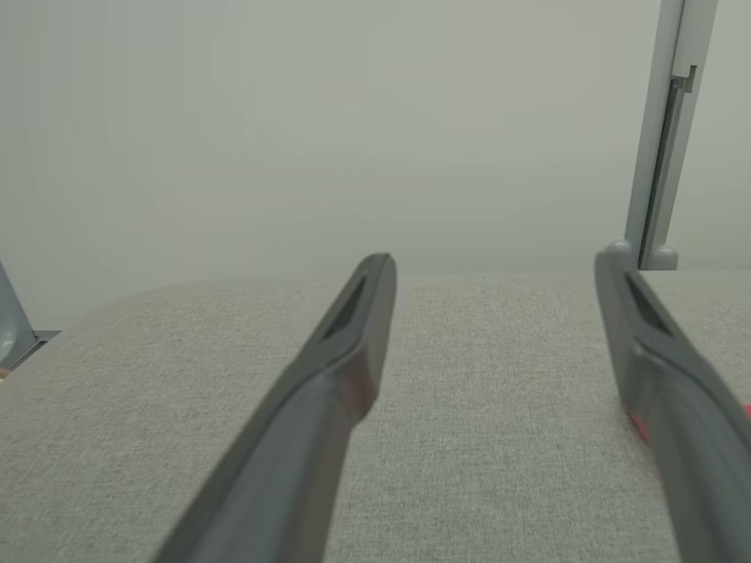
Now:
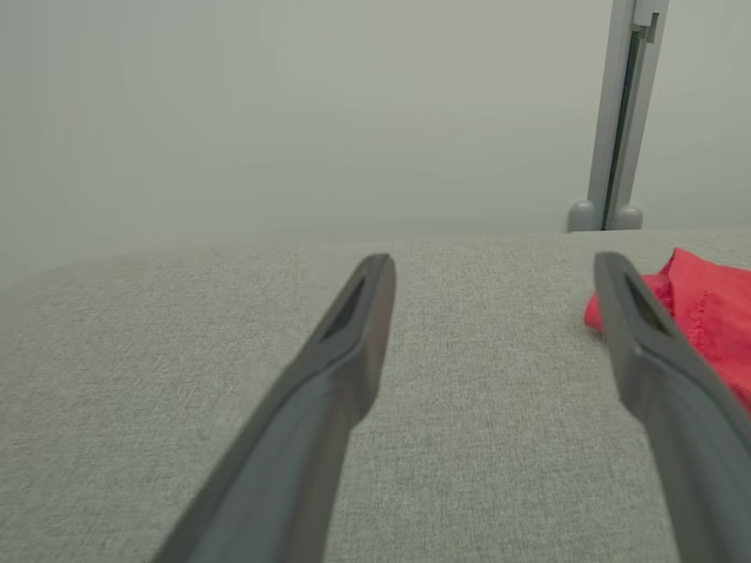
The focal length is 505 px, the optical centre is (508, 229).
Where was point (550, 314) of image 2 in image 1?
[606, 349]
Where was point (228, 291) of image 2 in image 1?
[309, 318]
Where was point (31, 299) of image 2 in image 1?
[129, 320]
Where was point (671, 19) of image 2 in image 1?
[709, 70]
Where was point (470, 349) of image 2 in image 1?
[535, 378]
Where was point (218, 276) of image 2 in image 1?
[298, 304]
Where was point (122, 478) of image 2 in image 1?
hidden
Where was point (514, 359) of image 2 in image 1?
[576, 388]
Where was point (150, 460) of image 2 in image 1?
hidden
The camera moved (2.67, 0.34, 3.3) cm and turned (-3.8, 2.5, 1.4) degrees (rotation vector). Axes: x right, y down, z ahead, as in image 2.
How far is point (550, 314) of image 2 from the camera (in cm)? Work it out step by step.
Match in image 1: (606, 349)
Lens distortion: small
Corrected for the turn = (606, 349) rotated by (3.8, -2.5, -1.4) degrees = (585, 311)
Disparity in x = 585 - 550 = 35 px
Pixels from centre = 585 - 508 = 77 px
Depth = (focal length * move right - pixels from centre * move ahead) / disparity = (505 * 2.67 - 77 * 3.3) / 35 = (1348.35 - 254.1) / 35 = 1094.25 / 35 = 31.3 cm
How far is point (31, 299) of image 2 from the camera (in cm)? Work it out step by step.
Match in image 1: (129, 320)
Lens distortion: too large to triangulate
Estimated depth ~ 34.0 cm
